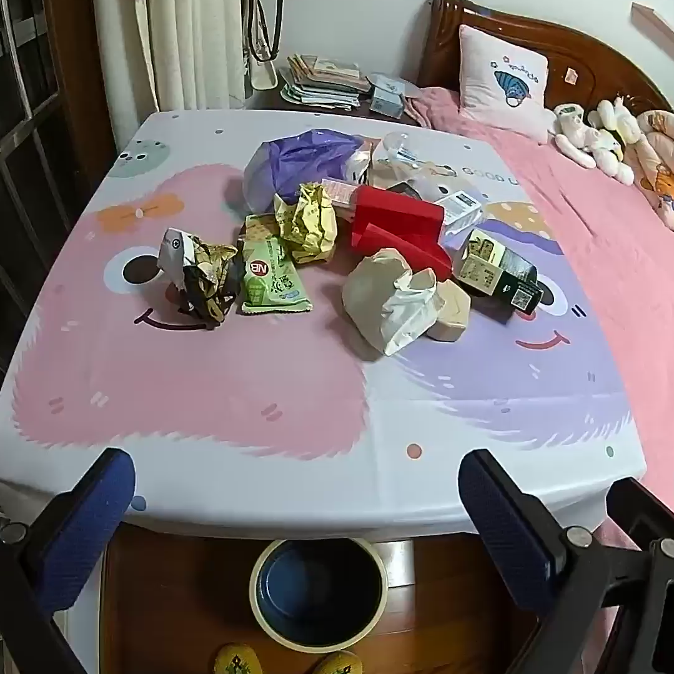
Question: Is the width of the yellow wrapper at (x=309, y=227) above 2.6 centimetres?
Answer: Yes

Question: How distant is the yellow wrapper at (x=309, y=227) from the red envelope at (x=406, y=224)?
Answer: 9.9 centimetres

